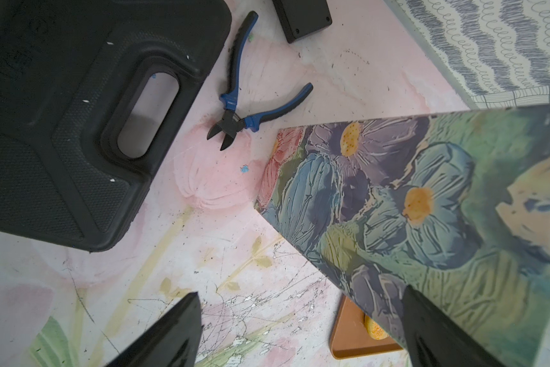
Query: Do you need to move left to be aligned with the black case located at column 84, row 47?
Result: yes
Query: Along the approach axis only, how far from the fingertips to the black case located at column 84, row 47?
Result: ~11.4 cm
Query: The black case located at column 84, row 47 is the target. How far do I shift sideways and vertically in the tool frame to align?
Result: 15.5 cm left, 9.9 cm up
